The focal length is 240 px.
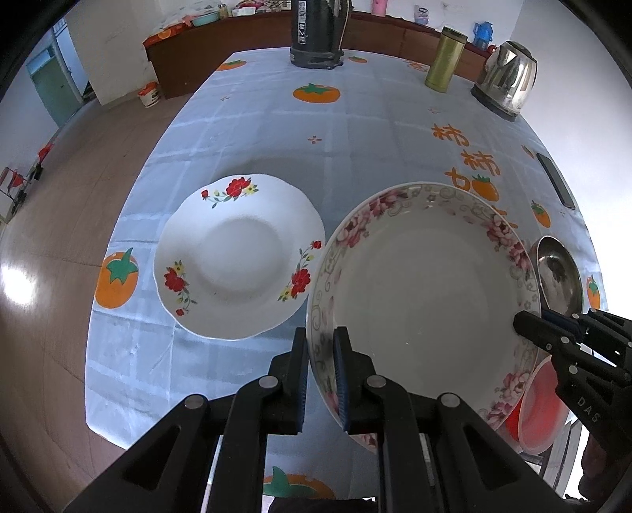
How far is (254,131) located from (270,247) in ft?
0.70

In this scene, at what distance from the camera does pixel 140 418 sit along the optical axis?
0.18 meters

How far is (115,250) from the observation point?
249 mm

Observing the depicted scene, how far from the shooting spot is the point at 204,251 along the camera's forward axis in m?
0.25

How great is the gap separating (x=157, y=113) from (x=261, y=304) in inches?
108.19

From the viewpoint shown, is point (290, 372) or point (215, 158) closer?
point (290, 372)

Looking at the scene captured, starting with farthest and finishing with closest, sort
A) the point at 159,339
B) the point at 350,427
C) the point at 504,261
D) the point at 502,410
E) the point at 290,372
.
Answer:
1. the point at 159,339
2. the point at 504,261
3. the point at 502,410
4. the point at 290,372
5. the point at 350,427

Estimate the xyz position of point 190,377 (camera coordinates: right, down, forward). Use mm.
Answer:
(-128, 106, 202)

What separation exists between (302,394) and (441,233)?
0.459 ft

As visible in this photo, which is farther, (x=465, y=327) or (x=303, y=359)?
(x=465, y=327)

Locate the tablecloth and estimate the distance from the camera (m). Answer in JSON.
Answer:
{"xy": [356, 130], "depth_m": 0.330}

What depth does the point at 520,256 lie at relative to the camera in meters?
0.14

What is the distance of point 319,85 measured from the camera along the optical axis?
390mm

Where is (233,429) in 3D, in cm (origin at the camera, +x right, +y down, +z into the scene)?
(-2.4, 4.4, 5.5)

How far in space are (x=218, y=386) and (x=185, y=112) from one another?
1.617ft

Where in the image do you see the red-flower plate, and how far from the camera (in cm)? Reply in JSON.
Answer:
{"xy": [239, 257], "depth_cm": 24.9}

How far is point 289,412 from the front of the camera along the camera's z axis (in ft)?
0.23

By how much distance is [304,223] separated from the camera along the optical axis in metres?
0.24

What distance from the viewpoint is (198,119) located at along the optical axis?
1.136 feet
